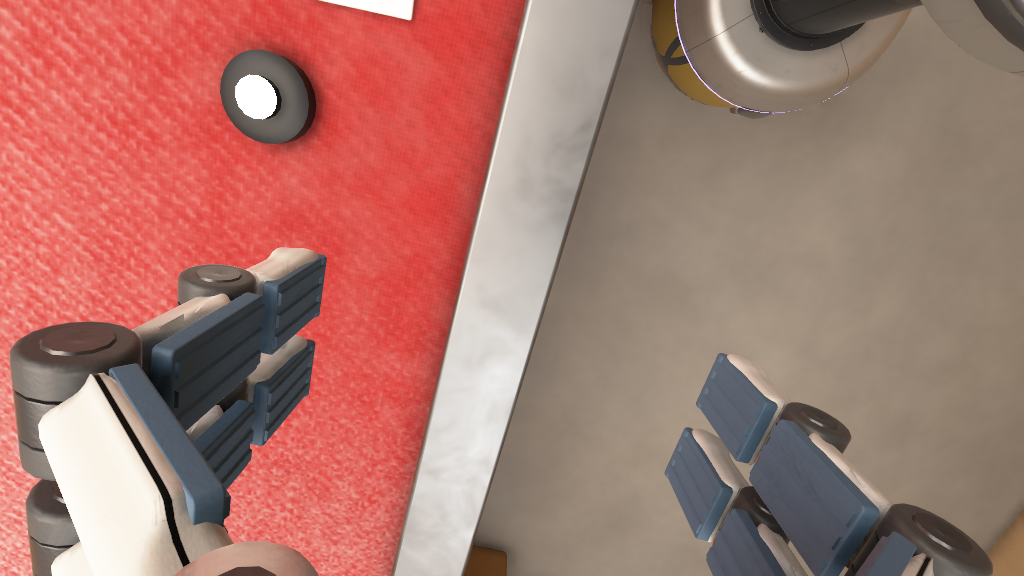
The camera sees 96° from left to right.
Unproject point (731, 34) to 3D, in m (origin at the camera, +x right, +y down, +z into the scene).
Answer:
(0.325, -0.375, 0.689)

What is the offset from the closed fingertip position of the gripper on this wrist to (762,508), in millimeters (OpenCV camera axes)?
(66, 31, -26)

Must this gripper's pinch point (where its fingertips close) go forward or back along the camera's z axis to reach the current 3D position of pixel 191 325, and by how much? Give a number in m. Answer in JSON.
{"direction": "back", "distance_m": 0.062}

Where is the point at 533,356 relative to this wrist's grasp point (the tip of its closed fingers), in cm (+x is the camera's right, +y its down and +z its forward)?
(6.1, 16.6, 116.3)

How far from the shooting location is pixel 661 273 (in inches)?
48.27

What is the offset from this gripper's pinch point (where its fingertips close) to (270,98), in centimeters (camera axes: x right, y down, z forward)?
(-18.5, -17.3, 21.2)

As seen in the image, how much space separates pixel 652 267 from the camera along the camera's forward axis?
122.1 centimetres

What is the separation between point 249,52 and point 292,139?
0.068 m

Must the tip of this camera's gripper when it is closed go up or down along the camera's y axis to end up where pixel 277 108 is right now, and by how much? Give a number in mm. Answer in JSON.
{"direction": "up", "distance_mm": 167}

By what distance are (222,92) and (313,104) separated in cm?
6.8

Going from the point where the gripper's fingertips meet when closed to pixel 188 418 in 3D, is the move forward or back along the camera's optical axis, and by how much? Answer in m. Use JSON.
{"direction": "back", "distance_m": 0.063}

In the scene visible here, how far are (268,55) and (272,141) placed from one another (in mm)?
64

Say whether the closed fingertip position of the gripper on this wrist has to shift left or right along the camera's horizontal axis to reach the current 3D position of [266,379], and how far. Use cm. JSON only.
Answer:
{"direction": "left", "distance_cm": 6.2}

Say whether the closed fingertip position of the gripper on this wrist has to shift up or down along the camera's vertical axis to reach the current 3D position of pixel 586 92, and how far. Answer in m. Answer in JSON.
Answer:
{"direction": "up", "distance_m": 0.175}

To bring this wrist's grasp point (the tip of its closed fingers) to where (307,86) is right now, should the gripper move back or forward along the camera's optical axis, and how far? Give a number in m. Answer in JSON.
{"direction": "forward", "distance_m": 0.225}

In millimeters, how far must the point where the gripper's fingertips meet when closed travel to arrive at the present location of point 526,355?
284

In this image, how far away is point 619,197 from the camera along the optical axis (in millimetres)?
1162

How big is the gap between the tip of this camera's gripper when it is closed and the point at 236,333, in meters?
0.078

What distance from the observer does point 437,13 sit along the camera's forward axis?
363mm

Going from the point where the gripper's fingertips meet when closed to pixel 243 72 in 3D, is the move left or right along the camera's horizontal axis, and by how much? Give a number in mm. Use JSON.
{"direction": "left", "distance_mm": 207}
